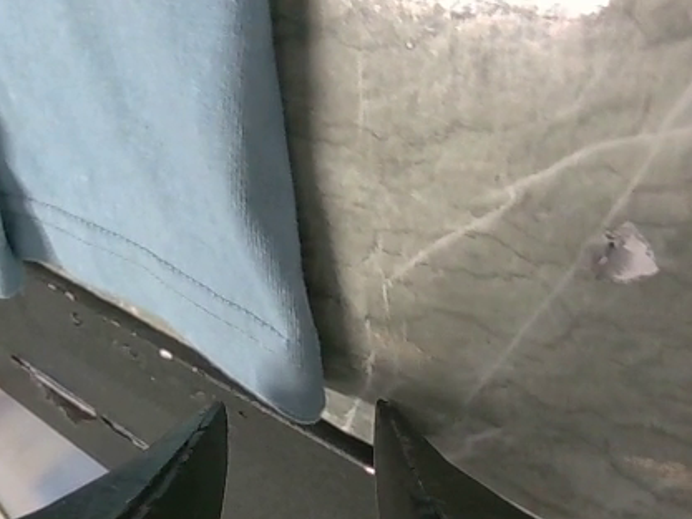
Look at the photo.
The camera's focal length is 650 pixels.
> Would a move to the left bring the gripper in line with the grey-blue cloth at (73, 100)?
Yep
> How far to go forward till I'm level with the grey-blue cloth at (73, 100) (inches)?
~2.2 inches
